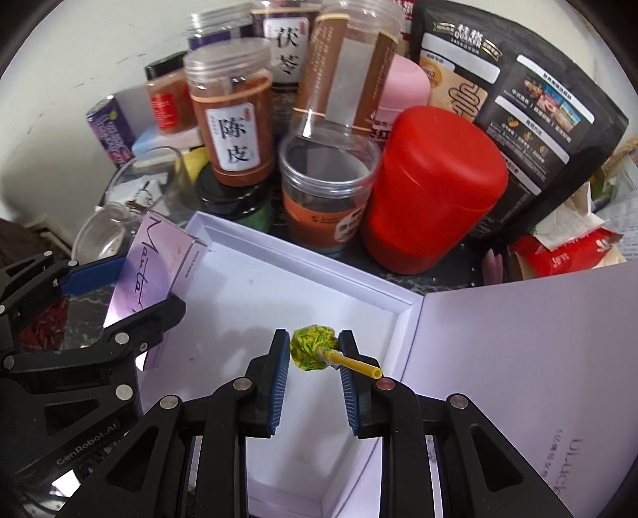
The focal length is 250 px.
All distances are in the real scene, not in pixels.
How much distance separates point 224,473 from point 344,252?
9.42 inches

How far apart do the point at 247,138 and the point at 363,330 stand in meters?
0.195

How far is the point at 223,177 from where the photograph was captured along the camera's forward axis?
0.188m

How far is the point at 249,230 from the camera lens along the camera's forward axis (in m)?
0.206

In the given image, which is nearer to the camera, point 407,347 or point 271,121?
point 271,121

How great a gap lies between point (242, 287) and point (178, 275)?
12.3 centimetres

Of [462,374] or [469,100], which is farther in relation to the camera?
[469,100]

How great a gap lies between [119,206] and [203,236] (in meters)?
0.097

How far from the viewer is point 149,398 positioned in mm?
190

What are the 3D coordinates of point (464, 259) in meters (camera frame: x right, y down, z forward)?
(0.188, -0.016, 0.267)

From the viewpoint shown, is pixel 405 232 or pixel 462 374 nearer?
pixel 462 374

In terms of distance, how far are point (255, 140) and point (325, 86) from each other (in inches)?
2.57

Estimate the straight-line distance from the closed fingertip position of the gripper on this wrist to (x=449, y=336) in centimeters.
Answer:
9.4

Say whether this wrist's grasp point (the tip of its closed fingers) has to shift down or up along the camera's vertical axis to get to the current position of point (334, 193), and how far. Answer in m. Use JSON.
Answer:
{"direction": "up", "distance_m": 0.095}

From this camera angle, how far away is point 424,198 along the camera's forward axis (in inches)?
6.06

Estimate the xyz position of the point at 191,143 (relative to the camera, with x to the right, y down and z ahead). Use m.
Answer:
(-0.163, -0.171, 0.266)

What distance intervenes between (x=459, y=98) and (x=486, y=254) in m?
0.185

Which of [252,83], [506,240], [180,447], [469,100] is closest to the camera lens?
[180,447]

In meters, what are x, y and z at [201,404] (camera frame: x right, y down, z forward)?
(-0.038, 0.045, 0.068)

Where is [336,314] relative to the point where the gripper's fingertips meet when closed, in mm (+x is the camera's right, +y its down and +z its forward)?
(20, 4, 105)

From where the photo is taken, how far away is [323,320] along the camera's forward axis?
0.231 meters

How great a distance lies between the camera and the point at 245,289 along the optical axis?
240 mm

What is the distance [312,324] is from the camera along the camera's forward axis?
22.9cm

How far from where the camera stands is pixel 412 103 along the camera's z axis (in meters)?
0.164

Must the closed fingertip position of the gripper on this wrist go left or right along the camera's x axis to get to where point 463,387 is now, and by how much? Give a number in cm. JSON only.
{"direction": "right", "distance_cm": 8.9}

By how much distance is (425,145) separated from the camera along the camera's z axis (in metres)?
0.132

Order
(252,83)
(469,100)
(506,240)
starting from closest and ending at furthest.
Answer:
(252,83)
(469,100)
(506,240)
